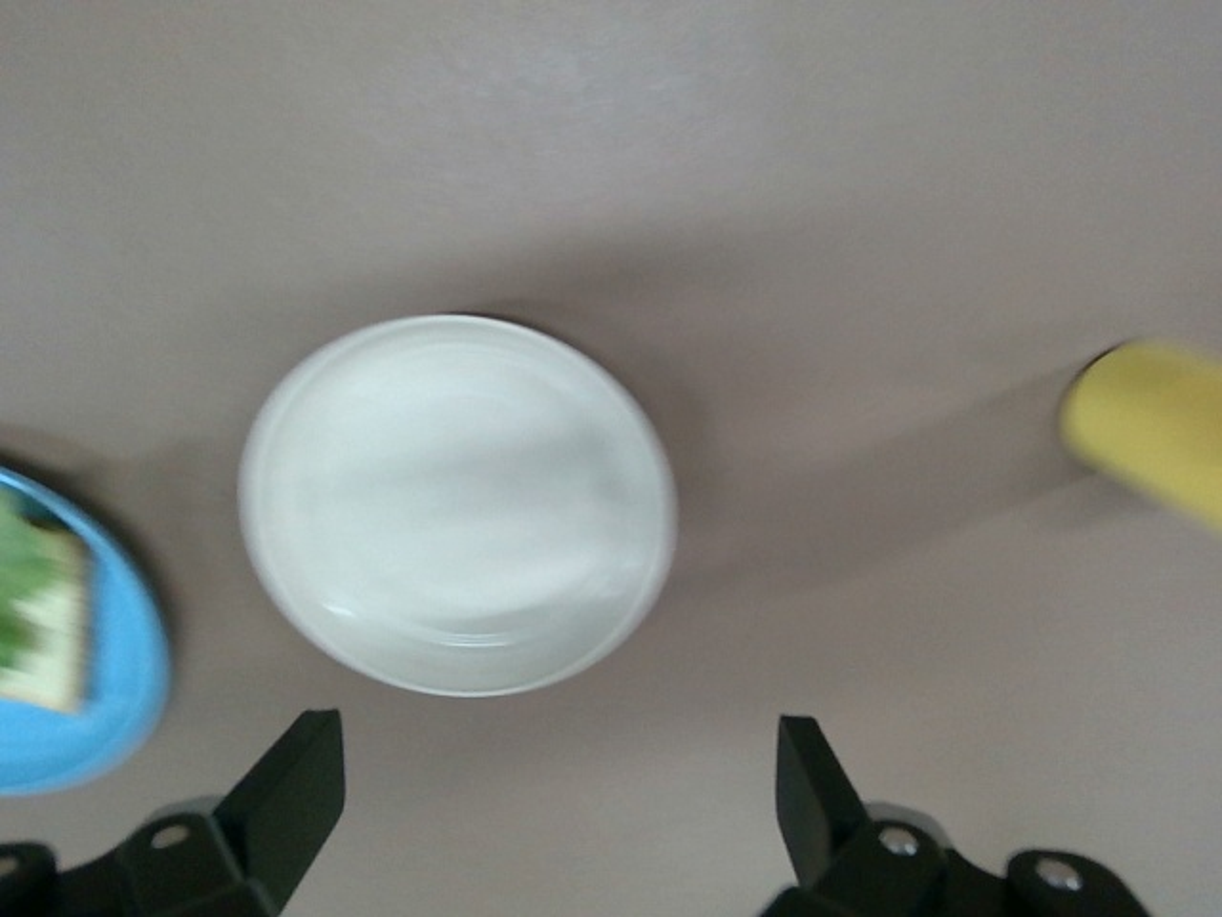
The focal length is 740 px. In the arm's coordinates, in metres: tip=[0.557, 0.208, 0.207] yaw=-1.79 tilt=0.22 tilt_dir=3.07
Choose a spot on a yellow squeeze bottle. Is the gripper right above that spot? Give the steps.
Yellow squeeze bottle: at (1146, 430)
Spot straight below the gripper: (574, 445)
Offset right in the image ≈ 0.245 m
Offset up in the image ≈ 0.017 m
Image right, in the arm's axes = (cos(yaw), sin(yaw)) = (cos(-1.79), sin(-1.79)) = (-0.217, -0.976)
Image up, in the arm's axes = (-sin(yaw), cos(yaw)) = (0.976, -0.217)
Move = offset right * image right + offset up * image up = 0.245 * (-0.217, -0.976) + 0.017 * (0.976, -0.217) = (-0.037, -0.243) m
Goal = tip + move = (0.557, 0.208) + (-0.037, -0.243) = (0.520, -0.035) m
Distance to move = sqrt((-0.037)^2 + (-0.243)^2) = 0.246 m
Lined up (within 0.02 m)? 0.246 >= 0.02, so no
